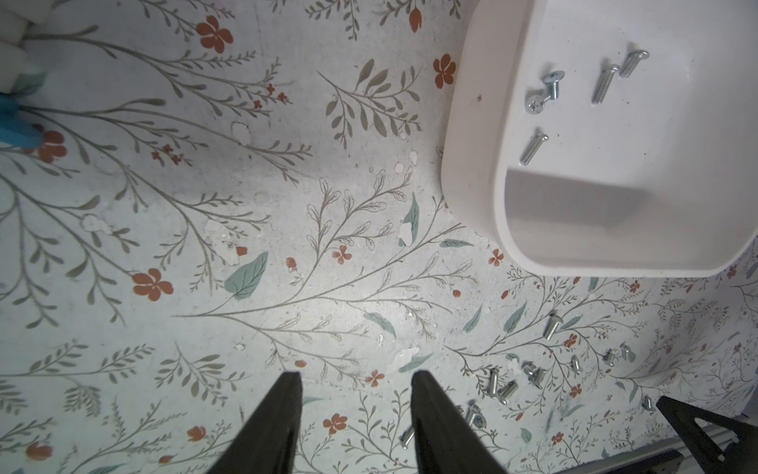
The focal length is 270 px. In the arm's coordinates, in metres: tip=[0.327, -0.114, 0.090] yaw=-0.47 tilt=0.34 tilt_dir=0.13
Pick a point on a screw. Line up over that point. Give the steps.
Screw: pixel (638, 55)
Going straight down, the gripper lands at: (326, 279)
Error right in the picture ≈ 0.224 m
Error up in the picture ≈ 0.136 m
Picture right, in the arm's axes = (cos(yaw), sin(yaw)) = (cos(-0.47), sin(-0.47)) = (0.892, -0.453)
Picture up, in the arm's axes = (-sin(yaw), cos(yaw)) = (0.453, 0.892)
Move = error right * picture right + error up * picture up = 0.224 * (0.892, -0.453) + 0.136 * (0.453, 0.892) = (0.261, 0.020) m
Target = tip + move = (0.327, -0.114) + (0.261, 0.020) = (0.588, -0.094) m
Distance to move = sqrt(0.261^2 + 0.020^2) = 0.262 m
Already lined up (within 0.02 m)? 0.262 >= 0.02, so no
